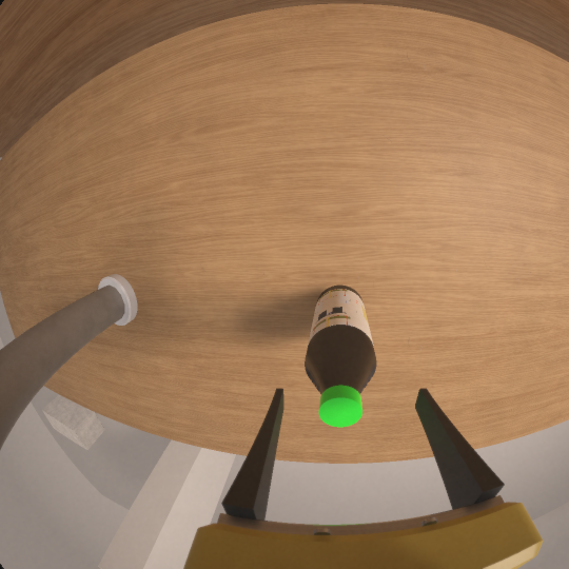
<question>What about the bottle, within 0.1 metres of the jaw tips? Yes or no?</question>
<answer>yes</answer>
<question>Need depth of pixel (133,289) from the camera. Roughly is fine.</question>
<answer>approx. 0.36 metres</answer>
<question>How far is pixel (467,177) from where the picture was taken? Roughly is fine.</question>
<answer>approx. 0.28 metres</answer>
